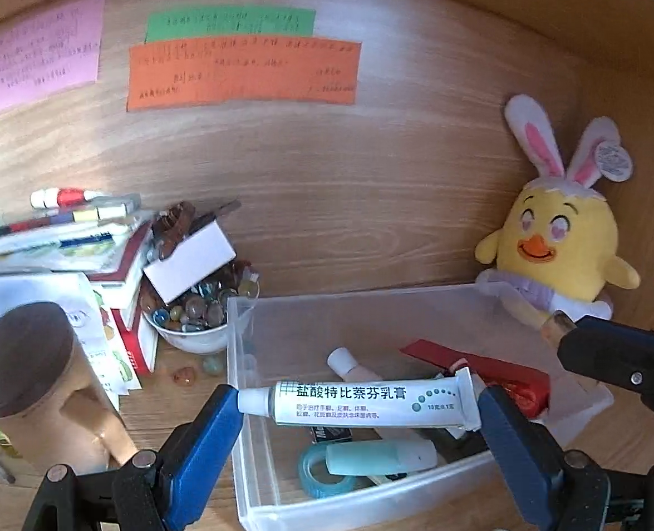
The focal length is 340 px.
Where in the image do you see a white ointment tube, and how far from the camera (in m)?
(362, 401), 0.108 m

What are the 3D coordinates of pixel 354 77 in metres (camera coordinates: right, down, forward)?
(0.022, -0.178, 0.287)

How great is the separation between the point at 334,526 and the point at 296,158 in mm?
301

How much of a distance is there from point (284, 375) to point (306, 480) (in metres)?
0.108

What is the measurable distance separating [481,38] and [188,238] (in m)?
0.351

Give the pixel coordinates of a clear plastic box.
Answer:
(261, 517)

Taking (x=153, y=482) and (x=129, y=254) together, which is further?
(x=129, y=254)

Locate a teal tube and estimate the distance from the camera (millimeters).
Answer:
(384, 456), 183 millimeters

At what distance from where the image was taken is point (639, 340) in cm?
9.6

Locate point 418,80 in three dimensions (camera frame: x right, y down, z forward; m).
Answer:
(0.086, -0.188, 0.301)

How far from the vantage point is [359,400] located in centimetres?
10.8

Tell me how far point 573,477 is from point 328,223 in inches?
12.75

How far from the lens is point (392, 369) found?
11.61 inches

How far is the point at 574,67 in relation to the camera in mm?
311

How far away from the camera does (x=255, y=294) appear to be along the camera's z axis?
0.293 meters

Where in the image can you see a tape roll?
[314, 470]

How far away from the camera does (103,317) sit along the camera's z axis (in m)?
0.213

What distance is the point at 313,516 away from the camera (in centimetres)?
12.9

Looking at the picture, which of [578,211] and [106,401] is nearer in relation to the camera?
[106,401]

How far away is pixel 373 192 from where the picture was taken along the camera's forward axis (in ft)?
1.162

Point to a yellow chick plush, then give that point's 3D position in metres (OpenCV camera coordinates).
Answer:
[556, 239], at (0.235, -0.032, 0.296)

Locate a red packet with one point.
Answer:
[478, 367]

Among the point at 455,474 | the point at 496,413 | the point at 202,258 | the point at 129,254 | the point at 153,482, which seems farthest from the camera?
the point at 202,258
